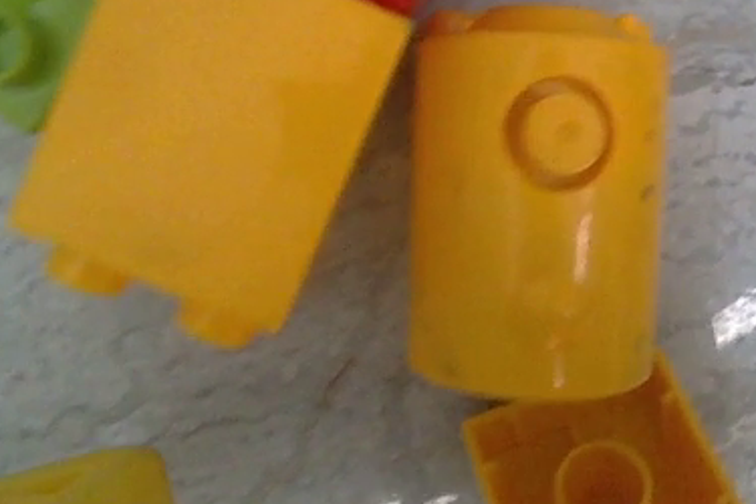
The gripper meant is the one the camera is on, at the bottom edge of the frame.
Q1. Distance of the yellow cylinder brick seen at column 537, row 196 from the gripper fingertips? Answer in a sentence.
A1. The separation between the fingertips and the yellow cylinder brick seen at column 537, row 196 measures 3.5 cm.

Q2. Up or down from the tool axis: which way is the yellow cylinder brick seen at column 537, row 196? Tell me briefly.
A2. Move the gripper up.

